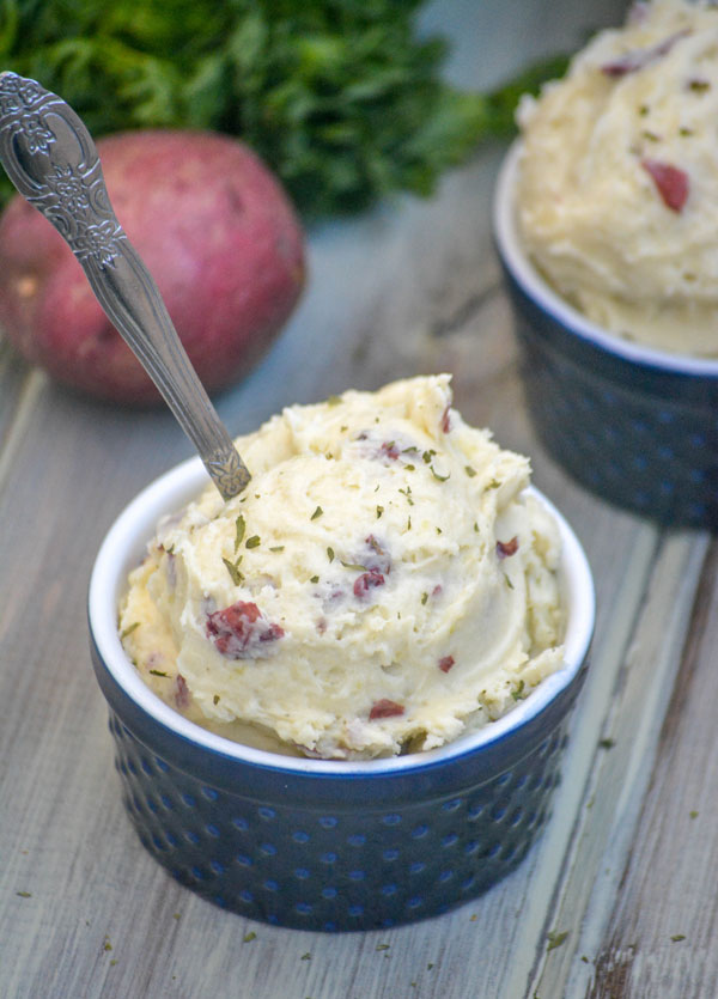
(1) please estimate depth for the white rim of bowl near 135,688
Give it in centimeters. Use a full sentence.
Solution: The white rim of bowl near 135,688 lies at roughly 34.6 cm from the camera.
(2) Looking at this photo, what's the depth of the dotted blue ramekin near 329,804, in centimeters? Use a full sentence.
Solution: The distance between the lens and the dotted blue ramekin near 329,804 is 33.6 cm.
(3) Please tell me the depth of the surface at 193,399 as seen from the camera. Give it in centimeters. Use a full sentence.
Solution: The surface at 193,399 is at a depth of 34.8 cm.
